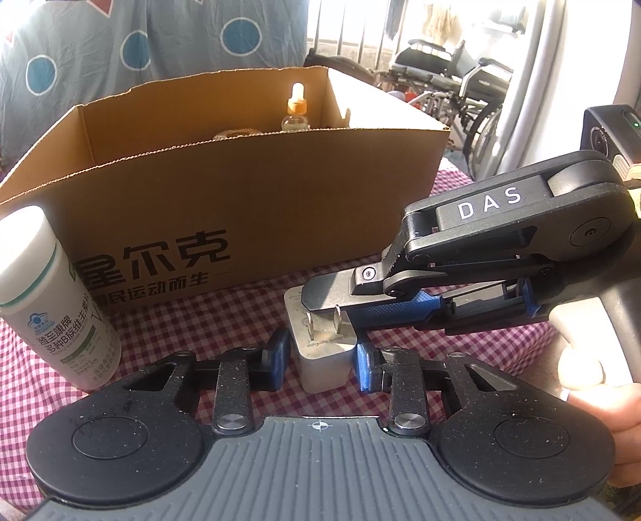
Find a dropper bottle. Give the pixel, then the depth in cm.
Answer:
(296, 108), 26.9 cm

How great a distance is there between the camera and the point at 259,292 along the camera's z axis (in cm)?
19.4

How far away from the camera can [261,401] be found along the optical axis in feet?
0.482

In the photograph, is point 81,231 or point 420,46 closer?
point 81,231

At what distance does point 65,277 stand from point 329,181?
0.152 meters

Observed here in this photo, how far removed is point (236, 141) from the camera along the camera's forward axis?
126 mm

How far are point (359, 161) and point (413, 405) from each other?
0.135 m

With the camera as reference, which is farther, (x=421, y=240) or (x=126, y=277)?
(x=126, y=277)

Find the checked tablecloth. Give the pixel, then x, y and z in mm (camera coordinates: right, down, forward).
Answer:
[240,304], at (-52, 26, 186)

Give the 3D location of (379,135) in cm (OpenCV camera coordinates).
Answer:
(3.1, -7.1, 15.4)

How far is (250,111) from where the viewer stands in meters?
0.297

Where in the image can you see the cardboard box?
(248, 188)

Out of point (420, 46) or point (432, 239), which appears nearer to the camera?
point (432, 239)

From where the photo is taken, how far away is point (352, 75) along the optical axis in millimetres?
1017

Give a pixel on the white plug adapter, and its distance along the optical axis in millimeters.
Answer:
(323,341), 119 millimeters

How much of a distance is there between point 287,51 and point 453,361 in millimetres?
1575

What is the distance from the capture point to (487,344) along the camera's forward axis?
183 millimetres

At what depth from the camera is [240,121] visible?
300mm

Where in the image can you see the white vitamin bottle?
(48,304)

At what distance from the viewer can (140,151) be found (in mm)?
269

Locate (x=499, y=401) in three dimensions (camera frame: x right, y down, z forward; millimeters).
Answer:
(45, 35, 61)

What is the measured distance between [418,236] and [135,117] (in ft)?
1.010
